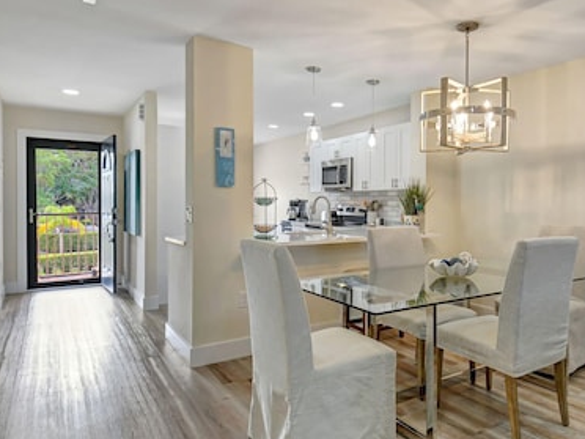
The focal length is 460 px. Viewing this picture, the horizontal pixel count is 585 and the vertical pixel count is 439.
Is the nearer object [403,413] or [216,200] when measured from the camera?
[403,413]

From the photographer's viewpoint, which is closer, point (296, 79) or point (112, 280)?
point (296, 79)

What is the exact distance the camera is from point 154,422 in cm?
286

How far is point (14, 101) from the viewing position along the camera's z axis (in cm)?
633

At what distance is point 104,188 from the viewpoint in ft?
23.2

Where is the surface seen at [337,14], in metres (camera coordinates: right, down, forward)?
(0.30, -1.33, 2.94)

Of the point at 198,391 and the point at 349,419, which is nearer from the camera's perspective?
the point at 349,419

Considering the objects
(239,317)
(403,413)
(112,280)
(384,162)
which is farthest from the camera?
(112,280)

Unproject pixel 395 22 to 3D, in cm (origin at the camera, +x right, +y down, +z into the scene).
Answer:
(70, -133, 299)

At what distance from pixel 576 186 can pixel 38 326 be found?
17.0 ft

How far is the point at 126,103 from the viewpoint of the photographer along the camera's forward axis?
240 inches

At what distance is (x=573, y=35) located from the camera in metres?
2.97

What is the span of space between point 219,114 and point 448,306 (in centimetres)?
228

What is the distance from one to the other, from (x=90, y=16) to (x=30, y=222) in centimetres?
444

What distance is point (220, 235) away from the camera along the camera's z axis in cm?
377

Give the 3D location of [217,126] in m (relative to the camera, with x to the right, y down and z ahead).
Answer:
(-0.55, -0.73, 3.71)

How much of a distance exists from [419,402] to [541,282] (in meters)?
1.13

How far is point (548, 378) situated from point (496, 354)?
1.07 metres

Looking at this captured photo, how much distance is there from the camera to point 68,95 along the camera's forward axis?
5770 millimetres

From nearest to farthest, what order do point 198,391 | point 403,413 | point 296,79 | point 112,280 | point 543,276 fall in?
point 543,276
point 403,413
point 198,391
point 296,79
point 112,280

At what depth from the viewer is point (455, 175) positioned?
4.79 meters

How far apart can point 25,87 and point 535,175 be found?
5375 millimetres

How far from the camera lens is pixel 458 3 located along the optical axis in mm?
2628
